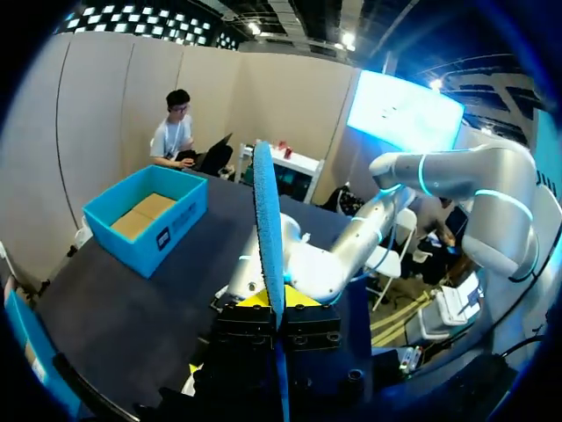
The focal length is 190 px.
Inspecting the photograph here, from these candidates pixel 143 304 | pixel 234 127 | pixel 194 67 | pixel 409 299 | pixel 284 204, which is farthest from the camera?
pixel 234 127

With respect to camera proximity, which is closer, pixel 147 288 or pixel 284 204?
pixel 147 288

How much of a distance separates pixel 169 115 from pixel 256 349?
1.833 meters

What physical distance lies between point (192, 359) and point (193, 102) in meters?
2.556

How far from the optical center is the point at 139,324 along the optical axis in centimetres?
28.5

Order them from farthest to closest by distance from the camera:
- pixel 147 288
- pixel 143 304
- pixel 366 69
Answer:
pixel 366 69 > pixel 147 288 > pixel 143 304

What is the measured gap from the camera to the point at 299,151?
6.946ft

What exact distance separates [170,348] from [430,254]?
7.056ft

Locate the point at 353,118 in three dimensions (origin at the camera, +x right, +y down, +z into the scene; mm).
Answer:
(728, -956, 1551)

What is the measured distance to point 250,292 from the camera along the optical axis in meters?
0.292

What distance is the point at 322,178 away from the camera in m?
2.168

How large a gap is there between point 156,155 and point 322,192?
1.892 metres

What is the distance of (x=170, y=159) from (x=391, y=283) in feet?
8.352

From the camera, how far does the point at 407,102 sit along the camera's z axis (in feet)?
3.514

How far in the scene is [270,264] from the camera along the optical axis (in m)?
0.082

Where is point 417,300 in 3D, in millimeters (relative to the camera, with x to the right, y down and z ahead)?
(1519, 935, 1466)

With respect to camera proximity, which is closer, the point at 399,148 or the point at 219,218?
the point at 219,218

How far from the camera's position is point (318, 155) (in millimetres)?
2056

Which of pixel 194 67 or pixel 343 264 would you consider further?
pixel 194 67

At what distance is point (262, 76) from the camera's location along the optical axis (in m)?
1.856

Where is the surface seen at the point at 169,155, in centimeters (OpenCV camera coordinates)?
(-104.4, -57.1, 148.1)

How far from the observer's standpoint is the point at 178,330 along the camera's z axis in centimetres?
32.0

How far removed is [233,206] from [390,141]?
145.2cm
